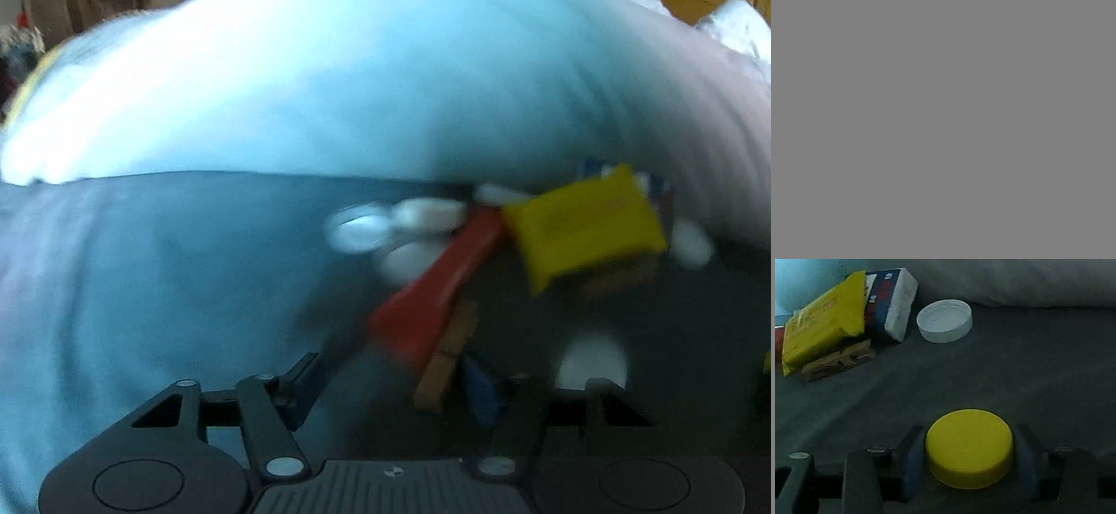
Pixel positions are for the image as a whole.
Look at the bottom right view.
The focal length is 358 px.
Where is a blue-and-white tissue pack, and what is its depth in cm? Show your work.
Location: (891, 301)
Edge pixels: (865, 304), (911, 306)
Size in pixels = √((911 − 865)² + (306 − 304)²) = 46 px
Physical size ≈ 3.6 cm
Depth = focal length × physical size ÷ size in pixels = 358 × 3.6 ÷ 46 = 28.0 cm
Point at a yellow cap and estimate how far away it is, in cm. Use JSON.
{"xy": [969, 448], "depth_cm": 12.2}
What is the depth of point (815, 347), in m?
0.264
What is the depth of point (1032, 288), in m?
0.264
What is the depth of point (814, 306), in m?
0.291
